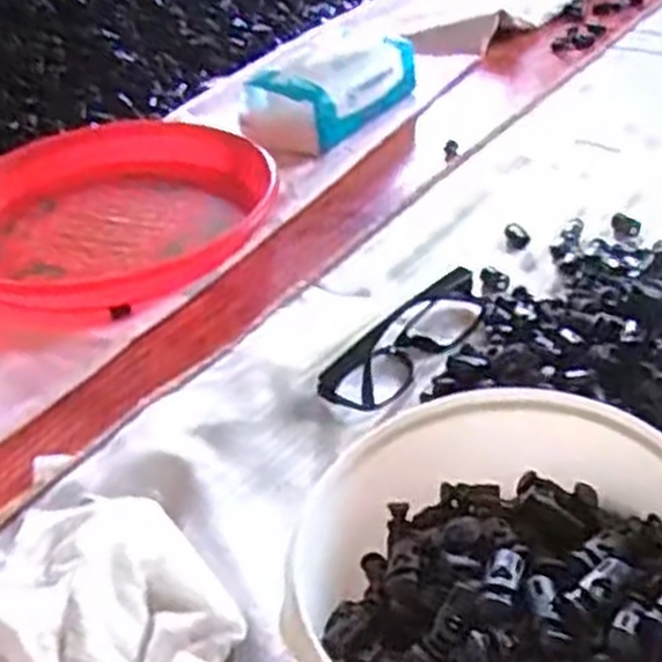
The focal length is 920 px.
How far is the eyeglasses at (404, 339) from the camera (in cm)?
55.4
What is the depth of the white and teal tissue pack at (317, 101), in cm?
82.7
